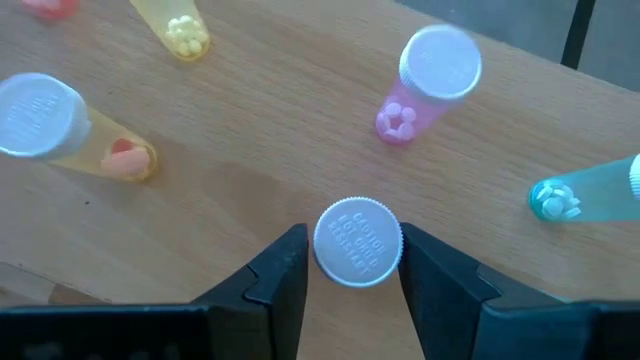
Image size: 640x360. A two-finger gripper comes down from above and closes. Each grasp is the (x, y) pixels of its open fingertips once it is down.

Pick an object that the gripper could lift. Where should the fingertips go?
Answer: [[367, 65], [462, 134]]

